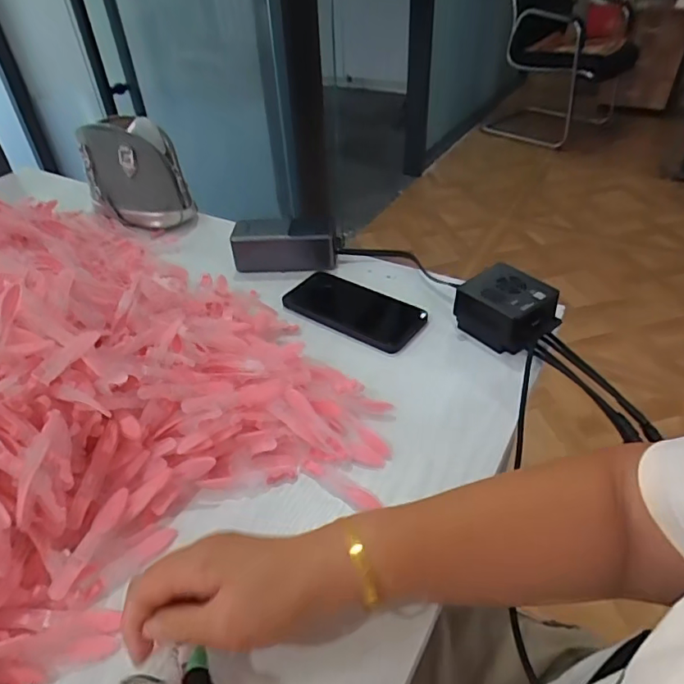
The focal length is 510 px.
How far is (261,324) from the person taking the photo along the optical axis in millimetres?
541

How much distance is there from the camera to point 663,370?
64.81 inches

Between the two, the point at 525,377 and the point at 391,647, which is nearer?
the point at 391,647

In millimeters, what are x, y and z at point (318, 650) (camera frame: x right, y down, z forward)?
(-14, 190, 317)

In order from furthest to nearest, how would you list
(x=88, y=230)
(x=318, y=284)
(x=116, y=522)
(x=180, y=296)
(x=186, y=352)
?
(x=88, y=230) > (x=318, y=284) > (x=180, y=296) > (x=186, y=352) > (x=116, y=522)

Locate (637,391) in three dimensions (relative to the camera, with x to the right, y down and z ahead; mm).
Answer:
(909, 153, 1582)

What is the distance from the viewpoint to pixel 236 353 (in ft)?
1.592

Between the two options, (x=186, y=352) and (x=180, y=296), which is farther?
(x=180, y=296)

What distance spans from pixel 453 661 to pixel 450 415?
201 mm

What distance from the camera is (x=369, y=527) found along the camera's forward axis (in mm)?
316

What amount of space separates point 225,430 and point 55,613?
16.2cm

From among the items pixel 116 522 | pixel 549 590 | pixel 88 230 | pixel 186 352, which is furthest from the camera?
pixel 88 230

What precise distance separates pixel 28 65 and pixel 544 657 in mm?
2718

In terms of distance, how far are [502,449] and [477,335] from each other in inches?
5.77

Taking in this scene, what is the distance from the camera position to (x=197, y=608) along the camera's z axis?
0.281 metres

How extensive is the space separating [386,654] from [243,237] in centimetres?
47.9

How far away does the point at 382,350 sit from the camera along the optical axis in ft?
1.742

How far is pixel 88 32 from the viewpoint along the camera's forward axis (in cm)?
164.3

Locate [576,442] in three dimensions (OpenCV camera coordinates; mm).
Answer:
(633, 271, 1385)

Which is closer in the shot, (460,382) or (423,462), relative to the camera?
(423,462)

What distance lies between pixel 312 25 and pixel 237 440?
3.968 ft

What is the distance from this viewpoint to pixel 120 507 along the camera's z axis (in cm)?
37.3

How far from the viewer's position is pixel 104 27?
165.3 centimetres
